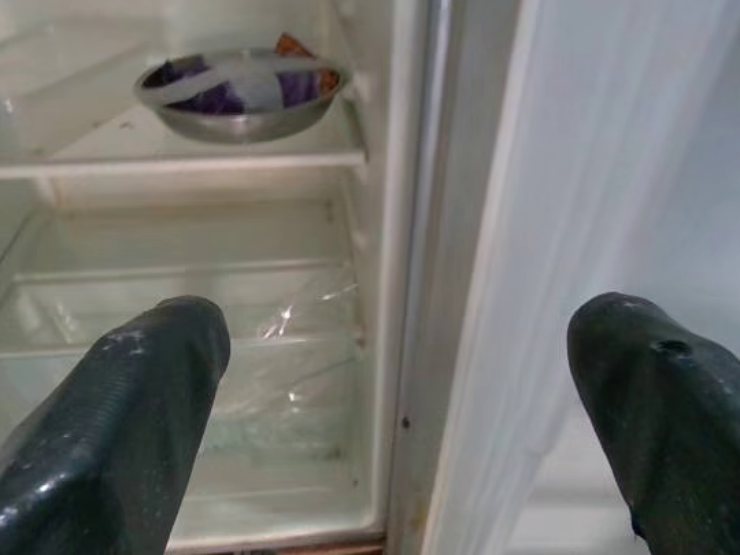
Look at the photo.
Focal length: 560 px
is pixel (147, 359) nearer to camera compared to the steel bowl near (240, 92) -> yes
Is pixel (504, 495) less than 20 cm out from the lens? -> no
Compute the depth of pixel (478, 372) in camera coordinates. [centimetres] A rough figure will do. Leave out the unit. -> 34
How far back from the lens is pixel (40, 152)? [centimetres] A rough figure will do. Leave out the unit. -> 43
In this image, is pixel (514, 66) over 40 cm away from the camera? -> no
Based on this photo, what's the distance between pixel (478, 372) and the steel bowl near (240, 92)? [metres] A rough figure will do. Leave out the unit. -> 0.27
